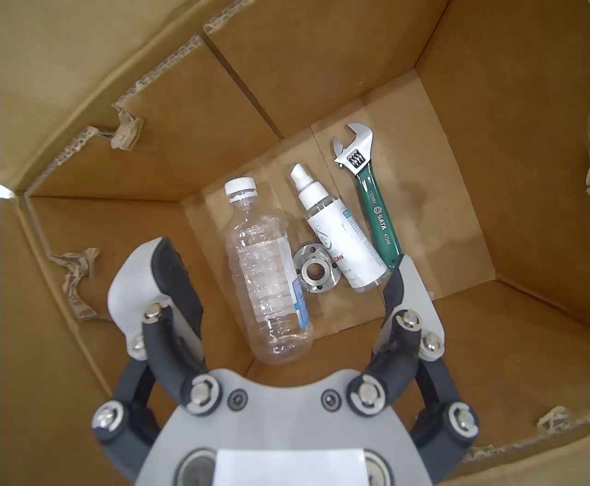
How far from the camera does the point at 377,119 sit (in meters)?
0.215

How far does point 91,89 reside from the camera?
103mm

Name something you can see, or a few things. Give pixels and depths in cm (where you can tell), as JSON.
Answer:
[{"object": "clear plastic bottle", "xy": [264, 270]}, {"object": "metal flange", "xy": [315, 268], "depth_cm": 24.5}, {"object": "green-handled wrench", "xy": [376, 212], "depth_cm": 21.7}, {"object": "white spray bottle", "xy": [339, 234], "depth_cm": 20.3}]

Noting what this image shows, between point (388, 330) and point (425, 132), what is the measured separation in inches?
8.34

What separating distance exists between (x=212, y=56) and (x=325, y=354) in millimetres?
254

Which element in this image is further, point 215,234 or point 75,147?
point 215,234

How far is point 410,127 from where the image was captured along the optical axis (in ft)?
0.687

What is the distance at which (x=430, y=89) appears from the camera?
19.1 cm

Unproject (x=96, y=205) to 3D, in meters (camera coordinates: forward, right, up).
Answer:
(0.170, -0.155, 0.033)

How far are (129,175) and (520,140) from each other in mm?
272

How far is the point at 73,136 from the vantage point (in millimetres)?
119

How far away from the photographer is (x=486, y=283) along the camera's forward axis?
0.685 feet

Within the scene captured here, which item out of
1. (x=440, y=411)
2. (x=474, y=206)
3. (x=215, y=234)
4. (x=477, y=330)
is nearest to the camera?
(x=440, y=411)

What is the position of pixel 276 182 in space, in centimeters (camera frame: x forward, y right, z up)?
(24.6, -1.3, 7.1)

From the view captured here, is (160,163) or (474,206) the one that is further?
(474,206)

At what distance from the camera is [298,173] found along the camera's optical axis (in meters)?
0.217

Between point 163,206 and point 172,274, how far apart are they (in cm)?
17.6

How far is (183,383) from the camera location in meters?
0.061
